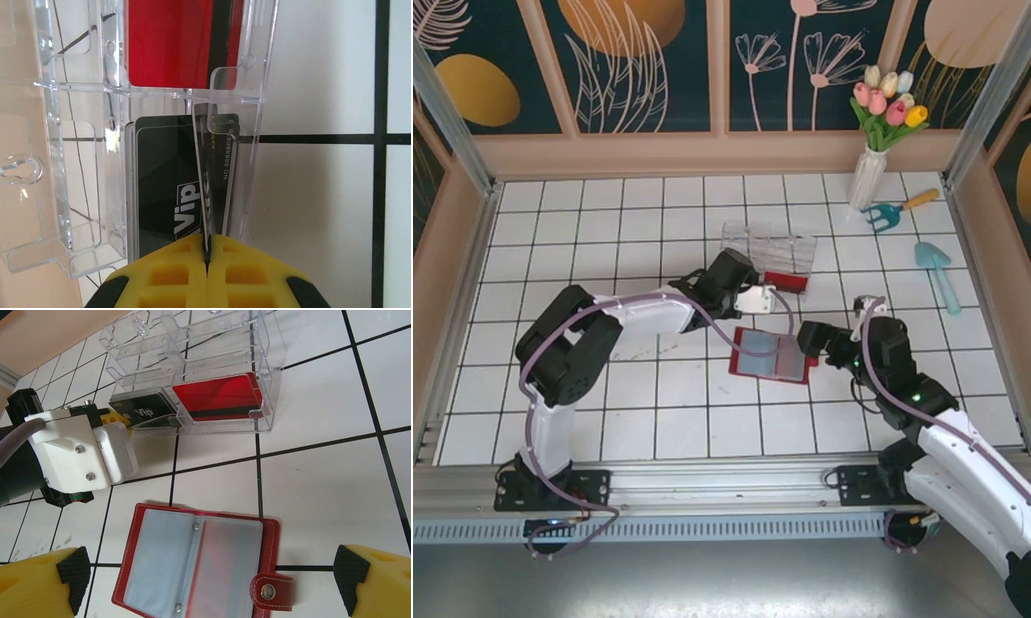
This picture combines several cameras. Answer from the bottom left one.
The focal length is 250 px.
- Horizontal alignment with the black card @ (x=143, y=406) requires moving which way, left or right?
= left
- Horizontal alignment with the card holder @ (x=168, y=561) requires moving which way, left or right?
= left
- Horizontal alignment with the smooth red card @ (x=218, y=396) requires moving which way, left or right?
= right
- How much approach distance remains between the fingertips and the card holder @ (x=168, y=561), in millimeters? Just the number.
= 105
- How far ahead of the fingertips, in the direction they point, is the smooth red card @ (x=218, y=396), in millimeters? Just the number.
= 188
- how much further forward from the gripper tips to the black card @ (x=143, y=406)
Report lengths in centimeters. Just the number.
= 22.9
